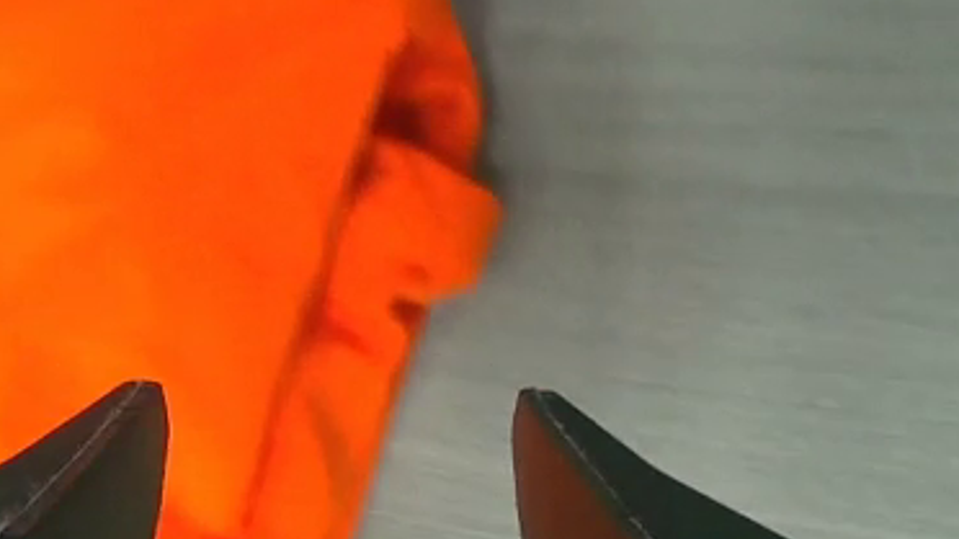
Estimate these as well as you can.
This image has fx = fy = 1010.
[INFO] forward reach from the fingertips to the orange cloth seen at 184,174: 0.100 meters
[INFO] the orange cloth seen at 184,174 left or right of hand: Left
